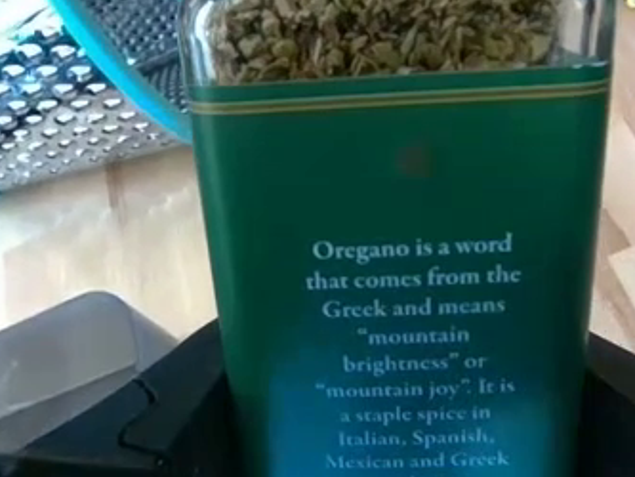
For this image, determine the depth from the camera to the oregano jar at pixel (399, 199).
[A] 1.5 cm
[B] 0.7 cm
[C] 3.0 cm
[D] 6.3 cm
D
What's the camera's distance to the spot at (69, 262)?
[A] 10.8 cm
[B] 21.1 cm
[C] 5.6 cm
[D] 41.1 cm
D
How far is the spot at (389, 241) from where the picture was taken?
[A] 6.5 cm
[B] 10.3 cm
A
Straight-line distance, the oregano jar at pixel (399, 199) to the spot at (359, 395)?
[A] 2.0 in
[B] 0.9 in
B
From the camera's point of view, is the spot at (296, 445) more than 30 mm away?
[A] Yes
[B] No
A
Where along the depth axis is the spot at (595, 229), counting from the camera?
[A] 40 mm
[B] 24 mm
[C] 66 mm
C
